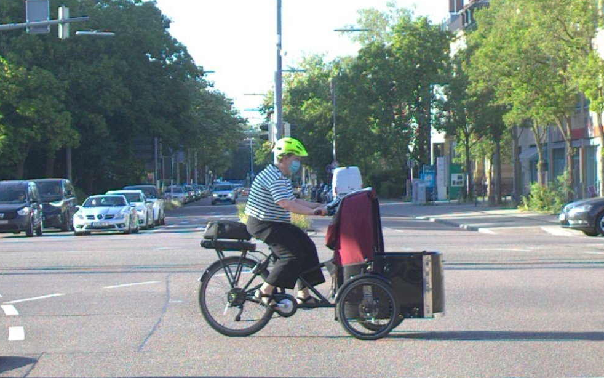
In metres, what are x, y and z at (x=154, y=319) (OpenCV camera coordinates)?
(-1.35, 1.18, 19.24)

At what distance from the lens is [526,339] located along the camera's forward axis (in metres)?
16.8

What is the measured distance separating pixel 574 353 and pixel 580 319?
284cm

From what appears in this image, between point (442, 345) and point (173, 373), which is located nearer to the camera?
point (173, 373)

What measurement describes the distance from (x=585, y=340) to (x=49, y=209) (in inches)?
1984

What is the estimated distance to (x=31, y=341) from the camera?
17393 millimetres

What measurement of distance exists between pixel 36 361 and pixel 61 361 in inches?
10.0

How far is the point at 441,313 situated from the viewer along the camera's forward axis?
63.7ft

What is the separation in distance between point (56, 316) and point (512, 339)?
5.16 m

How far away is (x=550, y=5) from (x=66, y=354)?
2482 inches

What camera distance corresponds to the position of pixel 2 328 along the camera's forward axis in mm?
18628

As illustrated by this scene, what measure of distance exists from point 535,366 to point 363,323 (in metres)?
2.61

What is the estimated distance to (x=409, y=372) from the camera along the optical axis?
14.5 m

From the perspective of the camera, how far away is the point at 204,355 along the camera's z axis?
632 inches

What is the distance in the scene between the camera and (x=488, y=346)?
53.3 ft

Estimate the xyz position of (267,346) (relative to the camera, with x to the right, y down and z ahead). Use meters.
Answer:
(-0.27, 1.23, 16.53)

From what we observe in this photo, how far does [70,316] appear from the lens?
789 inches

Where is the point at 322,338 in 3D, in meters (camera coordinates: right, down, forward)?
(0.17, 1.20, 16.96)

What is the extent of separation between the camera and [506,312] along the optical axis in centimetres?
1954
